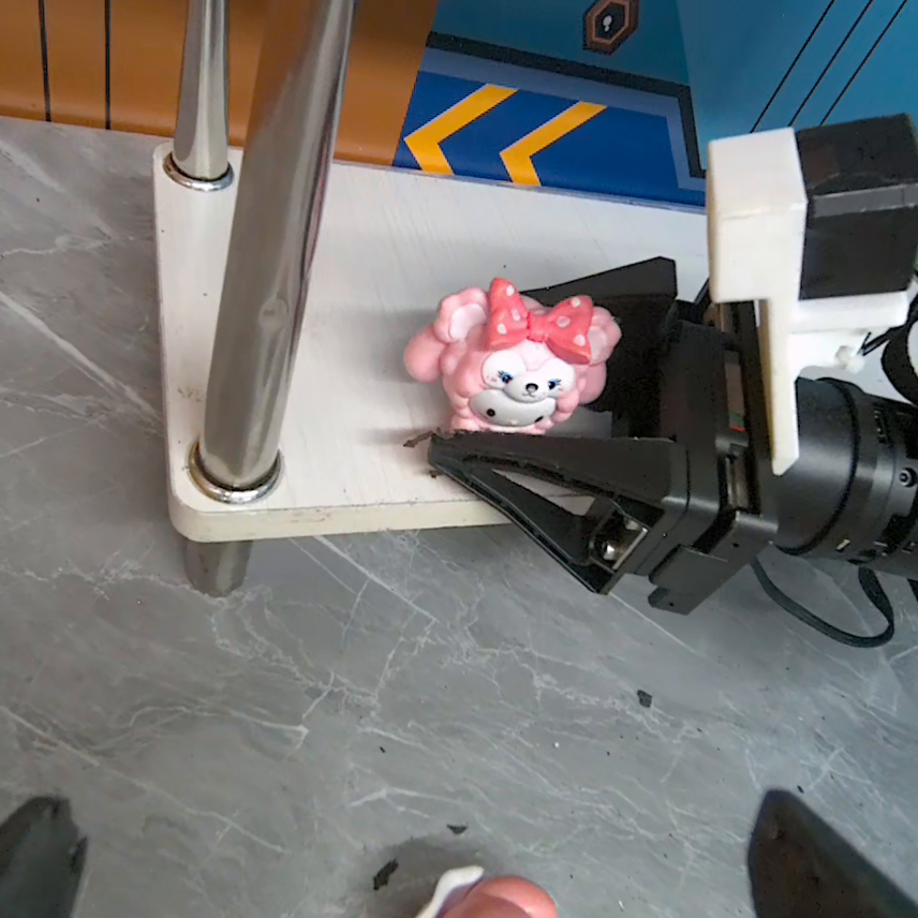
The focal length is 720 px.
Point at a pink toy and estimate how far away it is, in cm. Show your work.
Location: (519, 358)
Opposite edges: (412, 340), (604, 383)
Size in the image = sqrt((604 - 412)^2 + (383 - 340)^2) = 197 px
Real size ≈ 6.7 cm
Depth = focal length * real size / size in the image = 720 * 6.7 / 197 = 24.5 cm
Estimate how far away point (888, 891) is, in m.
0.073
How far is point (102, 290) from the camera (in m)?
0.361
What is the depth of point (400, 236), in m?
0.350
